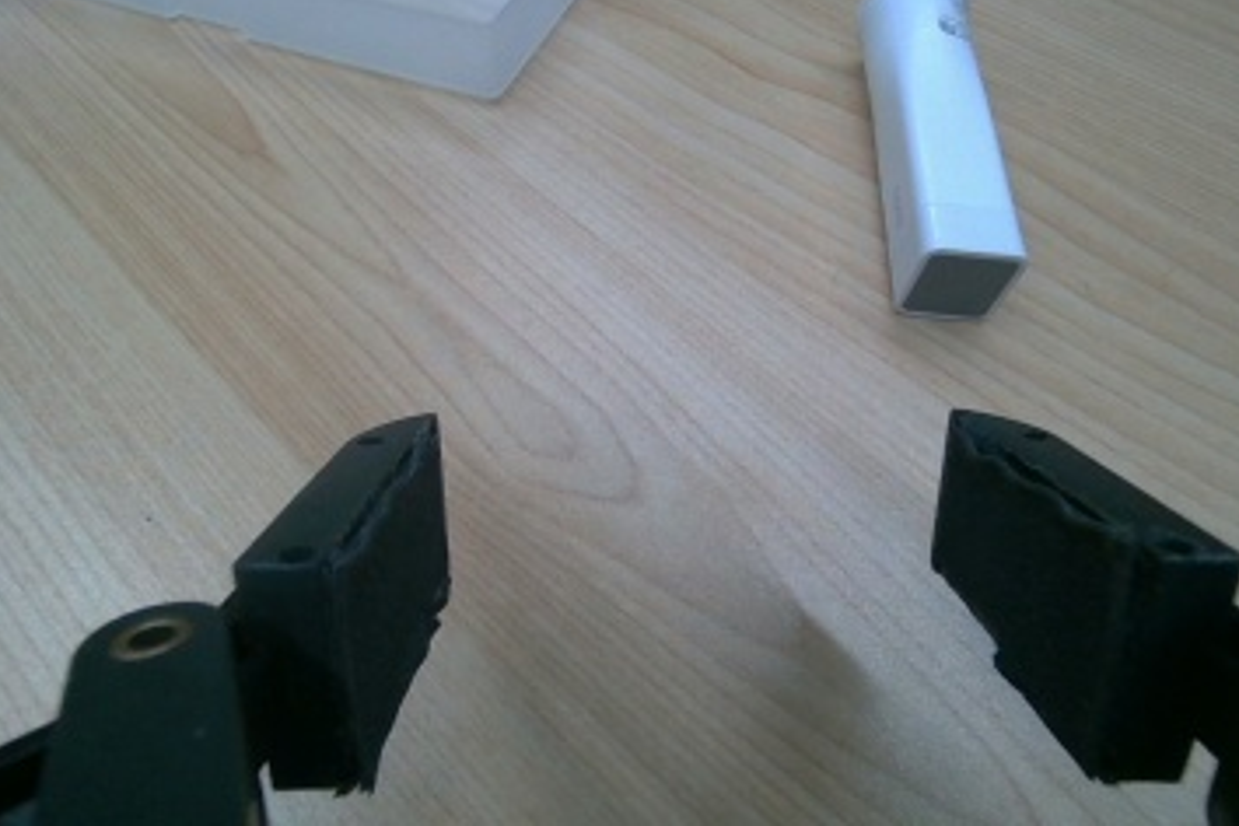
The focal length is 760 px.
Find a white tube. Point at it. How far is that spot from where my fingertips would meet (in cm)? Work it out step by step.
Where the fingertips would meet: pixel (685, 464), depth ~ 11.2 cm
White tube: pixel (953, 239), depth ~ 13.8 cm
Ahead = object depth - fingertip depth = 13.8 - 11.2 = 2.6 cm
Right of the fingertips ~ 5.1 cm
Down from the fingertips ~ -3.9 cm
Distance = sqrt(ahead**2 + right**2 + down**2) = sqrt(2.6**2 + 5.1**2 + (-3.9)**2) = 6.9 cm
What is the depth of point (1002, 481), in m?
0.081
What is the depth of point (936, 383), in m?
0.146
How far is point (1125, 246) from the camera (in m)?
0.167
